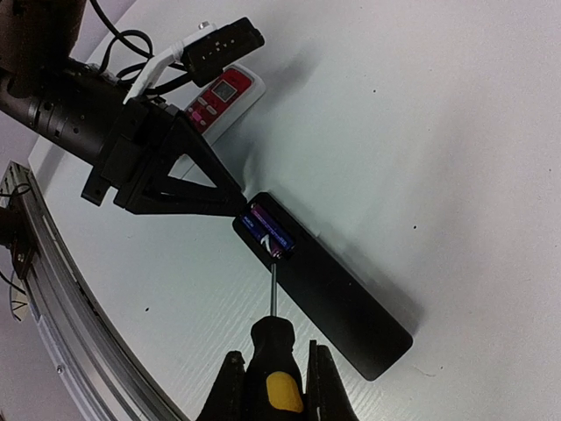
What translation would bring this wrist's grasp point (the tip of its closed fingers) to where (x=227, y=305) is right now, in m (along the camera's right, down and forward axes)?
(-0.035, 0.019, 0.125)

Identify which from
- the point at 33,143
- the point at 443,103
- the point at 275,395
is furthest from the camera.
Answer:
the point at 33,143

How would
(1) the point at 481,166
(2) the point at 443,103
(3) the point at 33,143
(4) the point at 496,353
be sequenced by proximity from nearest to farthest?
(4) the point at 496,353
(1) the point at 481,166
(2) the point at 443,103
(3) the point at 33,143

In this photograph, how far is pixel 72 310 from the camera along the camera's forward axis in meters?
0.281

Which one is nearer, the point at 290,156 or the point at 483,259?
the point at 483,259

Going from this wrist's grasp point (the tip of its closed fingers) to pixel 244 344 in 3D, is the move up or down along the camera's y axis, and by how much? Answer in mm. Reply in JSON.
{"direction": "down", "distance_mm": 45}

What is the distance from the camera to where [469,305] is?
154 mm

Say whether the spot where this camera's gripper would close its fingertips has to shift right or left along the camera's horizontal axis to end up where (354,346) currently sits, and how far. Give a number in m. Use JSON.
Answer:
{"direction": "right", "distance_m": 0.049}

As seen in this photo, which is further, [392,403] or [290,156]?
[290,156]

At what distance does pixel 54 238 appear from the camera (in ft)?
1.156

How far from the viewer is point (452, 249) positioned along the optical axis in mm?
168

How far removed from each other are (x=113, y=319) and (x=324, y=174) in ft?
0.811

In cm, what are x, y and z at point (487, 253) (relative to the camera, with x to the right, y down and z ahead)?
(13.6, 2.7, 15.7)

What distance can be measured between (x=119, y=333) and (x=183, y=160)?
18.3 cm

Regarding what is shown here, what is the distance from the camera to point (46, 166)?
43.1 cm

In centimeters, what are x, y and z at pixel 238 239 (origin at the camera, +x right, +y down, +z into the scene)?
(-2.7, 2.1, 23.1)

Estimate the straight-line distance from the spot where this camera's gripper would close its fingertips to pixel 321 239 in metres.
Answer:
0.121

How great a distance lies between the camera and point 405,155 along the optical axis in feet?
0.645

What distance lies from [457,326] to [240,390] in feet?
0.486

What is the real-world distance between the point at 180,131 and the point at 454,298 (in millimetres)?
196

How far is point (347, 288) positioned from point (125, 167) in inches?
5.81

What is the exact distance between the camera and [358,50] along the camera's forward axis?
237mm

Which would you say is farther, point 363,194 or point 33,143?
point 33,143

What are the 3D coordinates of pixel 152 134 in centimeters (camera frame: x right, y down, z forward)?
(-7.0, -4.4, 16.0)

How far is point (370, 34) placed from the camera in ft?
0.775

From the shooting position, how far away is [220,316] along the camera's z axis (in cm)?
21.9

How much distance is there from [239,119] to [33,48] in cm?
18.5
